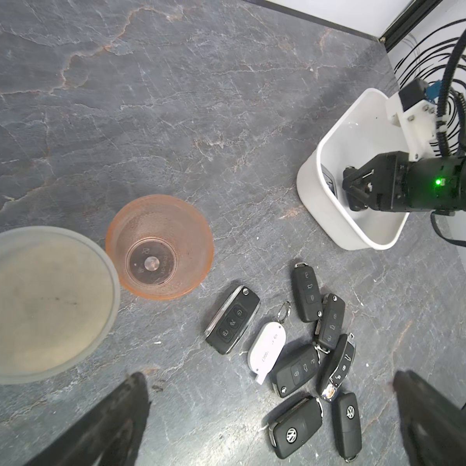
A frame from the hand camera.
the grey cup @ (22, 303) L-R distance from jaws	109 mm left.
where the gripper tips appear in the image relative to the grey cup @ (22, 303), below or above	Below.
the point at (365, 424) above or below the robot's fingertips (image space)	Below.
